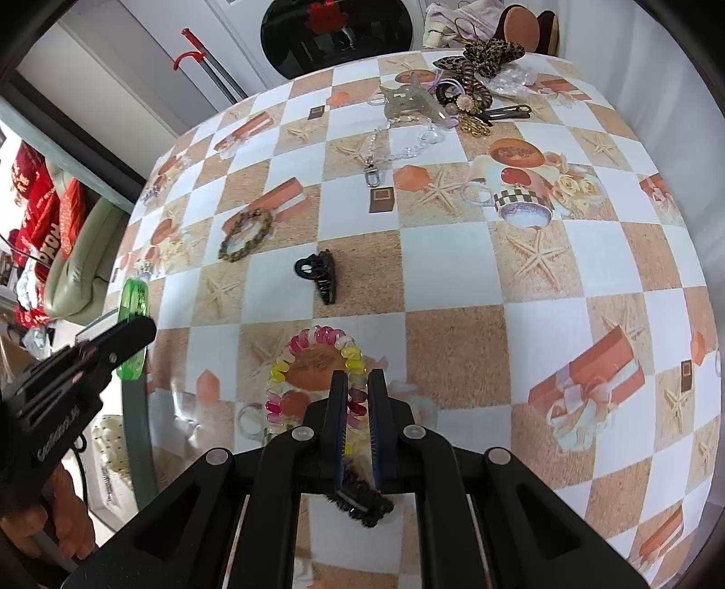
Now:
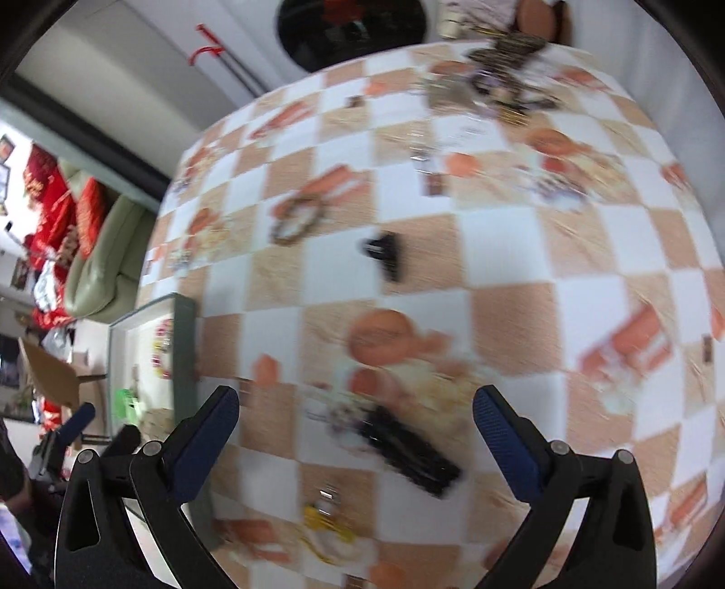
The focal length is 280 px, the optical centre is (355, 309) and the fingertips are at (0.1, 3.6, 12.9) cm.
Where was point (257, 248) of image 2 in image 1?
[207, 263]
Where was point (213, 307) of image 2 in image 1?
[165, 320]
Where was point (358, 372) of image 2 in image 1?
[289, 394]
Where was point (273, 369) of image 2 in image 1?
[214, 385]
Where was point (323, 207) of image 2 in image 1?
[269, 223]
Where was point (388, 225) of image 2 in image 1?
[330, 243]
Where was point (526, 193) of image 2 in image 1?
[480, 208]
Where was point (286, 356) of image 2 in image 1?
[226, 373]
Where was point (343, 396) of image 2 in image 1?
[276, 418]
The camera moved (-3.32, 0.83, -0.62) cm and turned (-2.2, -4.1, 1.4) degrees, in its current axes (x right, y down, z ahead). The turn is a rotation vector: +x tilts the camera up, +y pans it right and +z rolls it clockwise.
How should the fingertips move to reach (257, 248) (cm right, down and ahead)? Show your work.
Same point in image 1: (207, 263)
Lens distortion: too large to triangulate
Depth by eye ≈ 26.6 cm
Right of the camera ≈ -9.9 cm
Down from the camera ≈ -6.1 cm
From the fingertips = (right, down, depth) - fingertips = (-9.9, -6.1, 26.6) - (0.1, 3.6, 12.9) = (-10.0, -9.7, 13.7) cm
Would closing now pinch that exact spot? no
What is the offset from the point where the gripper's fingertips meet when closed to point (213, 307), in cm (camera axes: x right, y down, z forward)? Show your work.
Same point in image 1: (165, 320)
Lens distortion: too large to triangulate
Depth by eye ≈ 27.1 cm
Right of the camera ≈ -15.2 cm
Down from the camera ≈ -0.1 cm
From the fingertips = (right, down, depth) - fingertips = (-15.2, -0.1, 27.1) - (0.1, 3.6, 12.9) = (-15.3, -3.7, 14.2) cm
Would closing now pinch that exact spot? no
